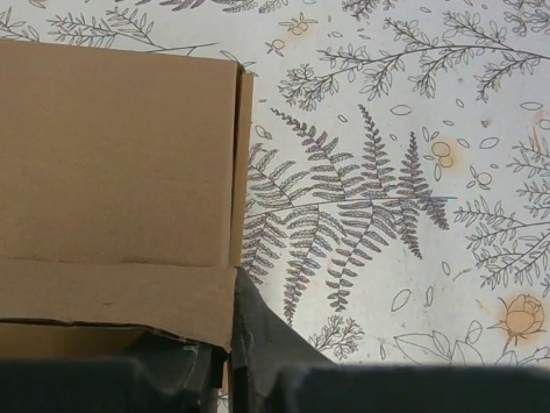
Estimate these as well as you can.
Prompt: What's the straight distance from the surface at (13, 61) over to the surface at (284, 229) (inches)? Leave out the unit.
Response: 5.2

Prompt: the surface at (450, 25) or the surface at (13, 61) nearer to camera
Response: surface at (13, 61)

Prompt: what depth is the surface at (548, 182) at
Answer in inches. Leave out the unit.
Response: 9.9

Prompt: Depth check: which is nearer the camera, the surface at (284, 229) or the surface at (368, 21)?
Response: surface at (284, 229)

